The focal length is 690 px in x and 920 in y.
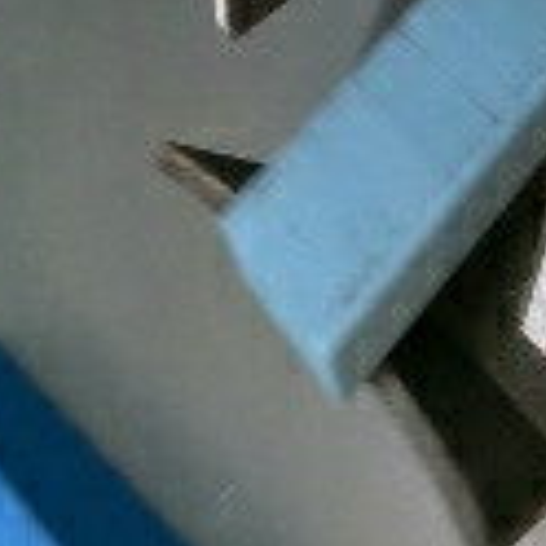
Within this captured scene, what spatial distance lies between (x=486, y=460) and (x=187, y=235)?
0.168m

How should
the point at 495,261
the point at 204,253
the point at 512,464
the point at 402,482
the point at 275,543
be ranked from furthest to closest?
the point at 204,253 > the point at 275,543 > the point at 402,482 > the point at 495,261 > the point at 512,464

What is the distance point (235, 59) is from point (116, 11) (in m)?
0.078

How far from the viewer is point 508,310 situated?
20.3cm

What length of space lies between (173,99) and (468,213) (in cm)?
17.3

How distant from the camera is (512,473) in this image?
6.52 inches

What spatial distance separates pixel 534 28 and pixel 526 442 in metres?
0.083

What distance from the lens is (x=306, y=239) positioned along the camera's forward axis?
0.161 metres

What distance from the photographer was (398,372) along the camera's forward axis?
173 mm

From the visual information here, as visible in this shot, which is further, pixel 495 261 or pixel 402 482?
pixel 402 482

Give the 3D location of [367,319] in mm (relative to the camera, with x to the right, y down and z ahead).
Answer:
(21, 8, 154)

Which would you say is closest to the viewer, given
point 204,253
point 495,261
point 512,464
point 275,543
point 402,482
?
point 512,464

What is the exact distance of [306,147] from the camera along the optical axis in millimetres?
170

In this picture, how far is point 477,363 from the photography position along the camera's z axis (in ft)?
0.683

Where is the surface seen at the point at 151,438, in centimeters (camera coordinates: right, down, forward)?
(-5.3, 5.5, 31.1)

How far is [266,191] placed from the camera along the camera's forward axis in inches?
6.60

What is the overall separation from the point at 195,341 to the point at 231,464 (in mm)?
42

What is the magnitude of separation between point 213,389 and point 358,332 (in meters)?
0.144

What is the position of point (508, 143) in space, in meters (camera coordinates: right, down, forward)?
(0.057, -0.023, 0.161)

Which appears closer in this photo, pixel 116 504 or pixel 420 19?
pixel 420 19

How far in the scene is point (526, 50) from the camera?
6.54 inches

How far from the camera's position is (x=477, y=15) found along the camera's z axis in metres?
0.173

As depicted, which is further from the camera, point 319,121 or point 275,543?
point 275,543
